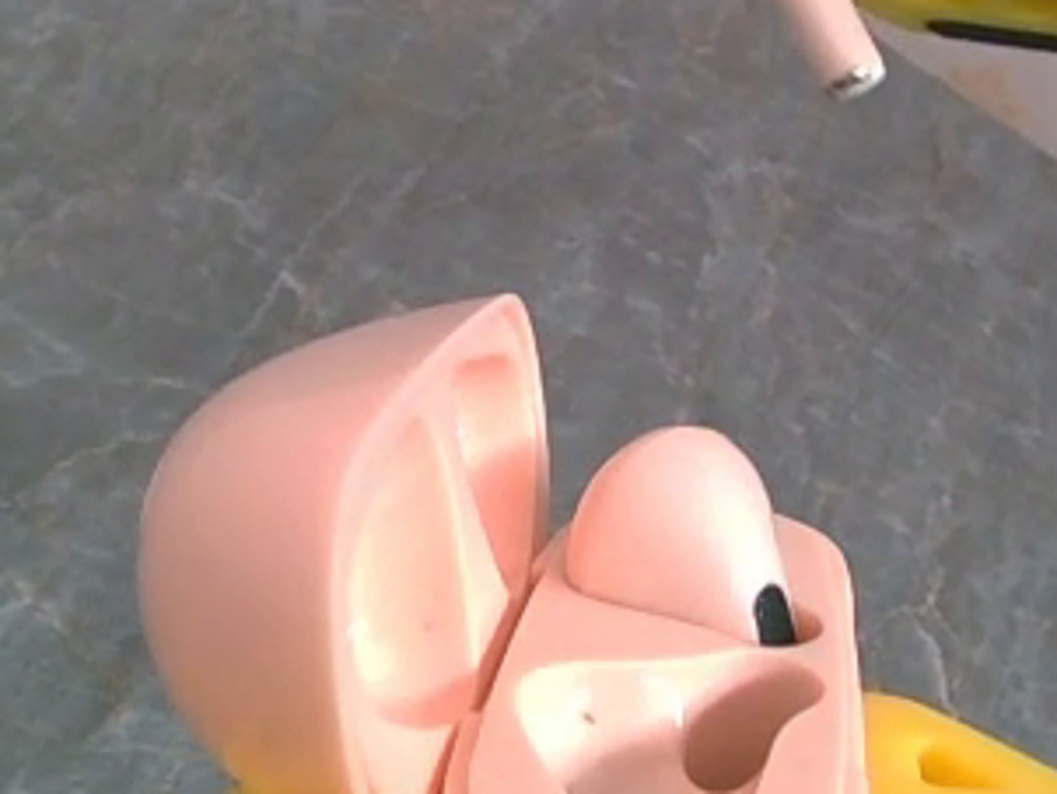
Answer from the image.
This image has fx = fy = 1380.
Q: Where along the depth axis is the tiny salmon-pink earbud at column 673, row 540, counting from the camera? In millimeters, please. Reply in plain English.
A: From where the picture was taken, the tiny salmon-pink earbud at column 673, row 540 is about 82 mm away.
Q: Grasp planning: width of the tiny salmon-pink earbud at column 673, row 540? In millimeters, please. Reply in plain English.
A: The real width of the tiny salmon-pink earbud at column 673, row 540 is roughly 12 mm.
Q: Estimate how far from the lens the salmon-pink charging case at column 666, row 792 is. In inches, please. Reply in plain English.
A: The salmon-pink charging case at column 666, row 792 has a depth from the camera of 2.9 in.
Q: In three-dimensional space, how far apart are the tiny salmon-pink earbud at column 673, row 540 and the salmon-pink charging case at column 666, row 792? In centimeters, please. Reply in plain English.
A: Measured in 3D, the distance from the tiny salmon-pink earbud at column 673, row 540 to the salmon-pink charging case at column 666, row 792 is 1.5 cm.
